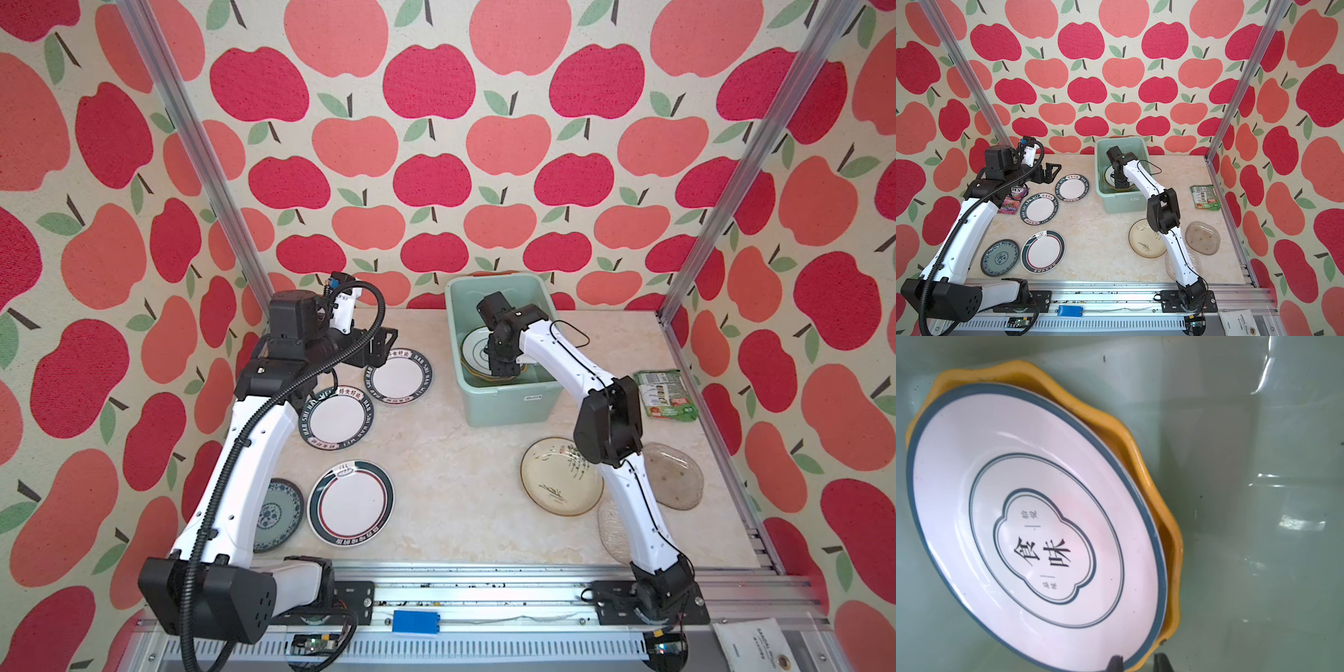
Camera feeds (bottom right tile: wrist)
- side shift to align with the bin at column 1312, row 509: Right by 8.5cm
- side offset from the fingertips to the white blue-rimmed plate at column 1034, row 532: Left by 6.4cm
- the yellow scalloped plate at column 1170, row 548 left or right of hand: Right
- fingertips to the bin at column 1312, row 509 along approach axis: 4.6cm
- remaining stroke from the gripper tips to the white blue-rimmed plate at column 1034, row 532: 7.7cm
